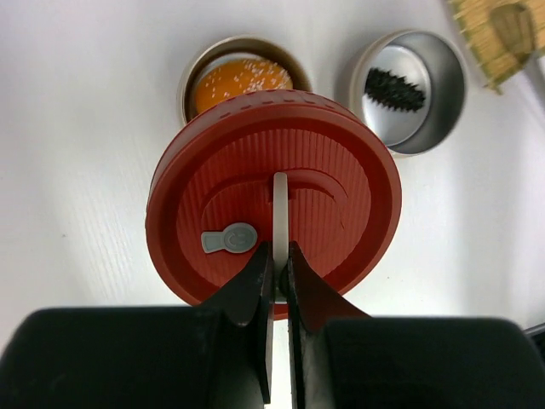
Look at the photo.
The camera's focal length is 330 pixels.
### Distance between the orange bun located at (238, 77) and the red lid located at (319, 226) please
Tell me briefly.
Best guess: 16.5 centimeters.

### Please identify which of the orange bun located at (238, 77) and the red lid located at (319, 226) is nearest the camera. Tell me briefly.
The red lid is in front.

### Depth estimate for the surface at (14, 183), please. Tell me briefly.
The surface at (14, 183) sits about 29.1 centimeters away.

